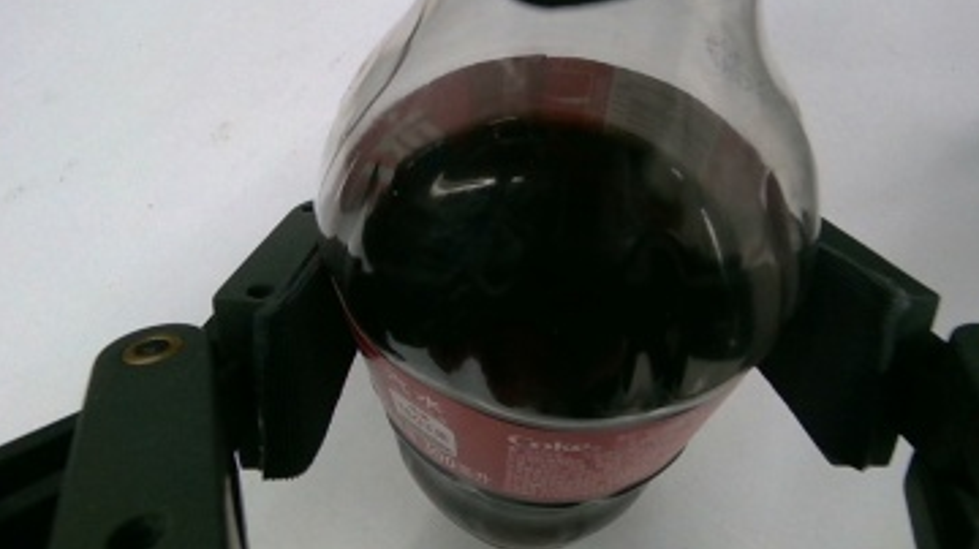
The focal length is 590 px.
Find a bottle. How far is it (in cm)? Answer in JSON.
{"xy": [569, 218], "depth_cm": 6.7}
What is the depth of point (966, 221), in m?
0.220
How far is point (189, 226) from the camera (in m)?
0.216
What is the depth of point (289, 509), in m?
0.166
